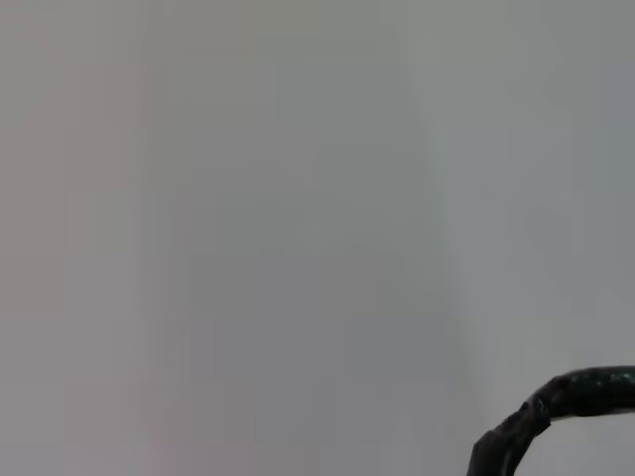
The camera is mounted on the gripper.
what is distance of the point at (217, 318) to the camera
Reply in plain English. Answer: From the lens, the point at (217, 318) is about 36.8 cm away.
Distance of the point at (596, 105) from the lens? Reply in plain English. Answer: The point at (596, 105) sits 47.8 cm from the camera.
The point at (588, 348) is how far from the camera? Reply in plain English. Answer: The distance from the camera to the point at (588, 348) is 44.3 cm.
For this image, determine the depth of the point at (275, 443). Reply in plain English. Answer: The point at (275, 443) sits 36.7 cm from the camera.
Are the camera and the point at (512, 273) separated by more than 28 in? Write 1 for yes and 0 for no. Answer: 0
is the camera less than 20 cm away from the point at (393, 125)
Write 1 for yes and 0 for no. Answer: 0
